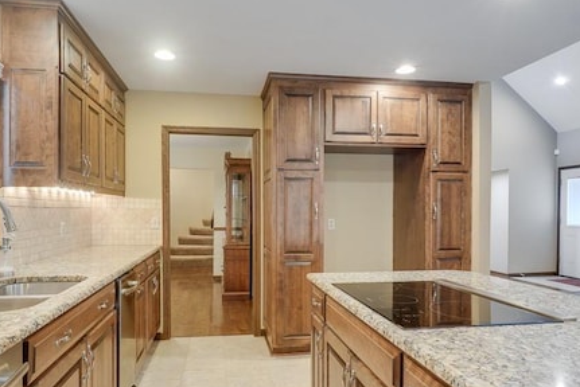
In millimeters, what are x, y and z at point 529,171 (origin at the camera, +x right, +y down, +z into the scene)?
(4519, -397, 7523)

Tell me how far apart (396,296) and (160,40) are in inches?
90.4

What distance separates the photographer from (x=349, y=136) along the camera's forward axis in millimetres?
3469

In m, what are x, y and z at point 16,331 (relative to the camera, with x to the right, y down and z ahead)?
(-0.80, 0.41, 1.07)

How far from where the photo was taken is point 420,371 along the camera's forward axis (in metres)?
1.05

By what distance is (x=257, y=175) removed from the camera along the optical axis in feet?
13.3

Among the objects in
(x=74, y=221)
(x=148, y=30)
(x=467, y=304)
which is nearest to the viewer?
(x=467, y=304)

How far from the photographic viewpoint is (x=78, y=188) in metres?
2.49

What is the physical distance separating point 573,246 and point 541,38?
19.5ft

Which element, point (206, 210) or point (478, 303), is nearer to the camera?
point (478, 303)

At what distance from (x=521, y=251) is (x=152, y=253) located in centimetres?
692

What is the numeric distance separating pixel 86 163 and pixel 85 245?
1.12m

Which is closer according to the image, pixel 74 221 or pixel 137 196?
pixel 74 221

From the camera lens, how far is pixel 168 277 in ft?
12.3

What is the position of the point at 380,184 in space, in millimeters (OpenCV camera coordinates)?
(933, -80, 4066)

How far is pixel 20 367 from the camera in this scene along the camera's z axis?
1.12 meters

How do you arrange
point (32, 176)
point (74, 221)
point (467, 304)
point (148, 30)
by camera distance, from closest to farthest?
1. point (467, 304)
2. point (32, 176)
3. point (148, 30)
4. point (74, 221)

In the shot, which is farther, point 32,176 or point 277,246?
point 277,246

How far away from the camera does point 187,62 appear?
3088 mm

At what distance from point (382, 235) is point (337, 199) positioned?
2.05ft

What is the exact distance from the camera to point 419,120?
11.9ft

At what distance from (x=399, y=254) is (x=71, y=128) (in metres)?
3.12

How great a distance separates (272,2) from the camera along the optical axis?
7.44 ft
